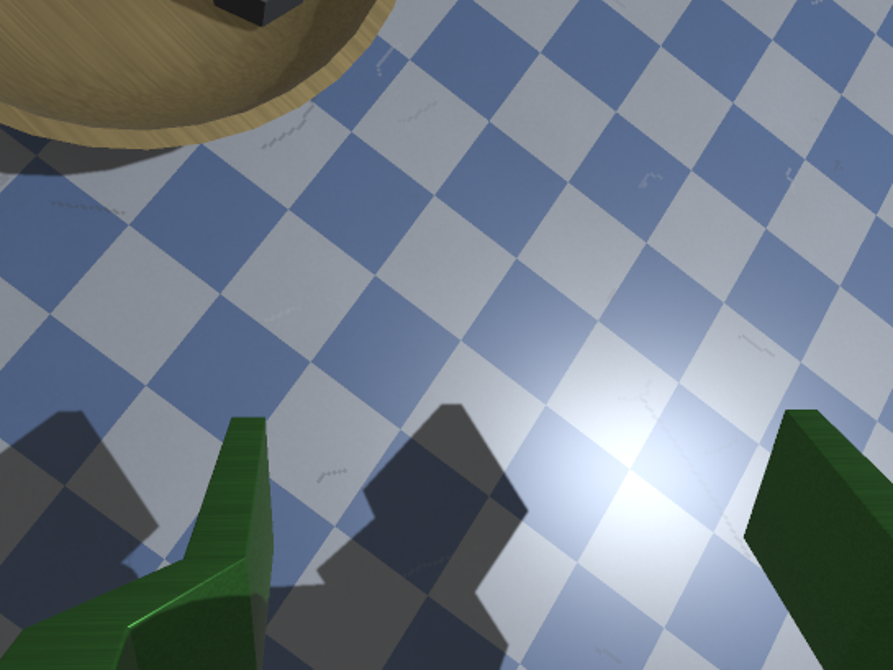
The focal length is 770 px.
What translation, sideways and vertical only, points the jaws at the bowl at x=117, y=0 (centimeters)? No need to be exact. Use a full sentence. To line the gripper up with the bowl, it should move 6 centimetres left and 5 centimetres up.
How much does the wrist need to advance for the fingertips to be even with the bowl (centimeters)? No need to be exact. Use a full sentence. The remaining forward travel before the fingers are even with the bowl is 7 centimetres.
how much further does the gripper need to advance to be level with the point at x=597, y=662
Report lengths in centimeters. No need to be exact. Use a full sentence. Measured along the approach axis, the fingertips are short of the point at x=597, y=662 by 1 centimetre.
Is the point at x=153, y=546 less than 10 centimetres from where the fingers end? Yes
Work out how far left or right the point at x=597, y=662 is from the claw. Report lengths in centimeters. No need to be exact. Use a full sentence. The left/right displacement of the point at x=597, y=662 relative to the tool tip is 2 centimetres right.
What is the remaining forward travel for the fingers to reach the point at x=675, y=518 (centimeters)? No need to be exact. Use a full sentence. Along the gripper's pointing direction, the point at x=675, y=518 lies ahead of the fingertips by 3 centimetres.
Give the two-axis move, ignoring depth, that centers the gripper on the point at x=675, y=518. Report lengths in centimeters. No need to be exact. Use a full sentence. To face the point at x=675, y=518 head-on, the hand should translate 4 centimetres right and 4 centimetres down.
